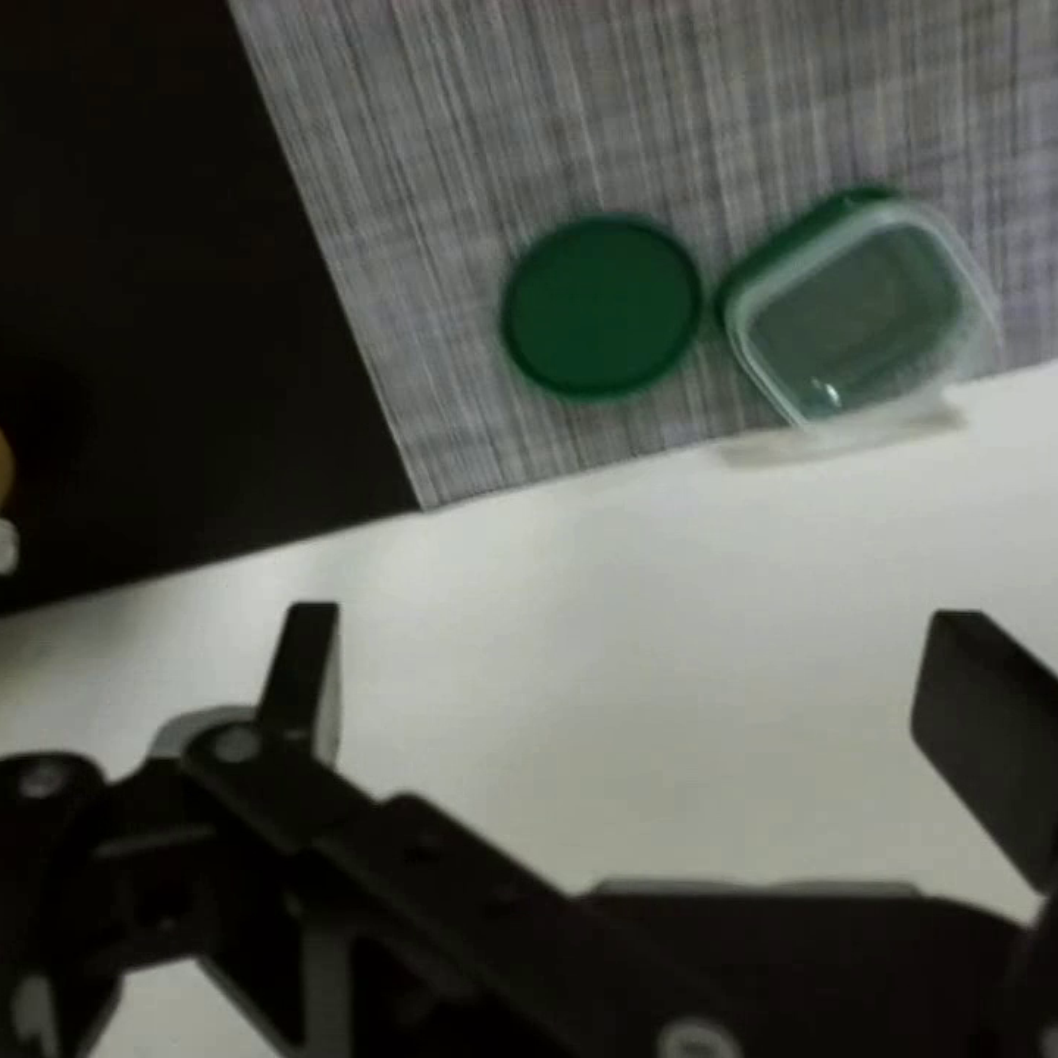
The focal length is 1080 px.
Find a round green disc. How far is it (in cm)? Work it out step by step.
Position in the image: (601, 306)
Opposite edges: (509, 353), (692, 262)
Span in the image = sqrt((692 - 509)**2 + (353 - 262)**2) = 204 px
True span ~ 8.5 cm
Distance from the camera = focal length * true span / span in the image = 1080 * 8.5 / 204 = 45.0 cm
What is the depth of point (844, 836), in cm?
37.0
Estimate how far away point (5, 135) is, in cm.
42.4
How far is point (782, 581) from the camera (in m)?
0.451
